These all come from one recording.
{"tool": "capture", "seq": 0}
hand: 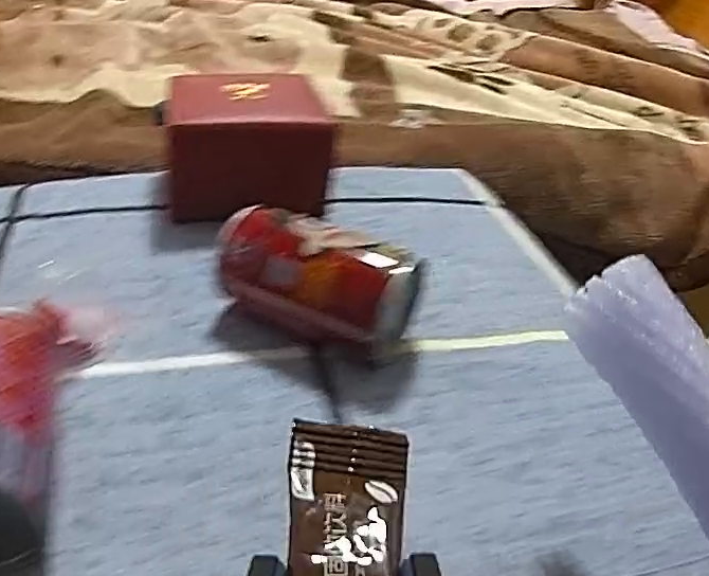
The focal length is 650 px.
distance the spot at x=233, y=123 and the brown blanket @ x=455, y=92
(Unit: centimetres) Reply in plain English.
It comes to 61cm.
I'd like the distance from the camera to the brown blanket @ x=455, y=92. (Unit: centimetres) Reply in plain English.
Its depth is about 90cm.
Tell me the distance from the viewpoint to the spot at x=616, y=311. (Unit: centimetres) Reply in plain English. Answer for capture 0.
Maybe 18cm.
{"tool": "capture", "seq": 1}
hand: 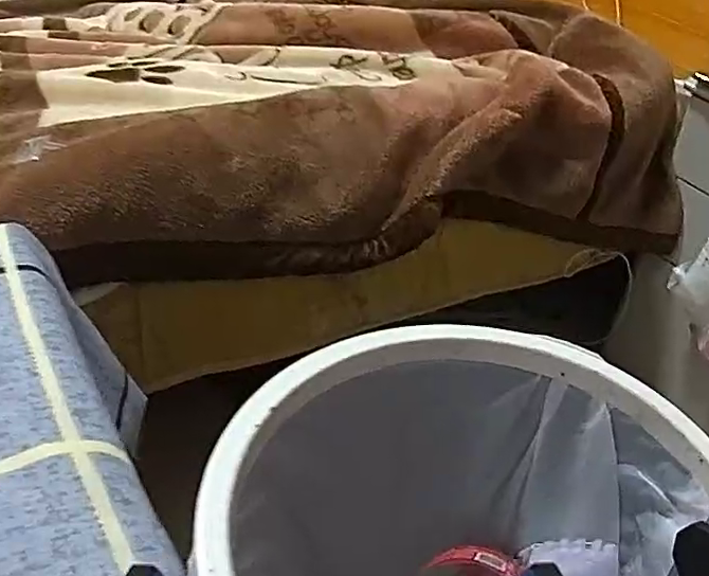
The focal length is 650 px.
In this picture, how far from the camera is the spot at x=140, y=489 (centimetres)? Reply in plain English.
Roughly 24cm from the viewpoint.
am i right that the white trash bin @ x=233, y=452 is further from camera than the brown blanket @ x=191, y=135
nope
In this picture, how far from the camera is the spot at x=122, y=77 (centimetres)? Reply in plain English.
Its depth is about 82cm.
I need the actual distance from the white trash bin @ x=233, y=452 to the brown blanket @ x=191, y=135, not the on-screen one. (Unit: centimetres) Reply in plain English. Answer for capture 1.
Best guess: 46cm.
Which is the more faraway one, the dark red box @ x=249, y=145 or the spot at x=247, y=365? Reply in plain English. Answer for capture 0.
My answer is the dark red box @ x=249, y=145.
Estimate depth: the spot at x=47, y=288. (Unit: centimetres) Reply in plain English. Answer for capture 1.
Around 33cm.
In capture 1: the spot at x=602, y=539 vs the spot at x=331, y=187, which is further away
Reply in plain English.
Probably the spot at x=331, y=187.
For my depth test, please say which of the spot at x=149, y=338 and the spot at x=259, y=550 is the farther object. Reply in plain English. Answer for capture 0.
I'd go with the spot at x=149, y=338.
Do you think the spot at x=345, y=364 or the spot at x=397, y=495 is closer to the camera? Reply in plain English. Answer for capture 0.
The closer one is the spot at x=397, y=495.
